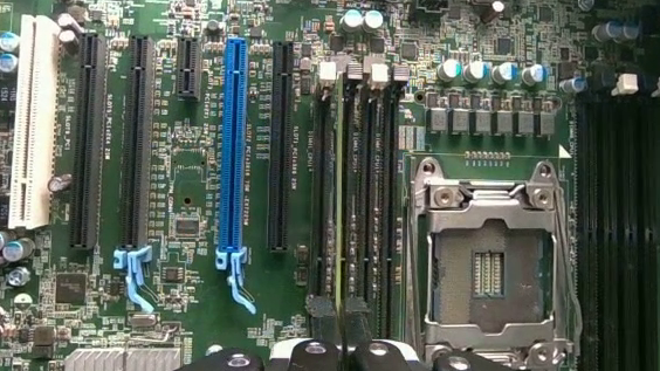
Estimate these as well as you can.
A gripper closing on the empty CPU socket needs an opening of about 51mm.
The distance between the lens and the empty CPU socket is 210mm.
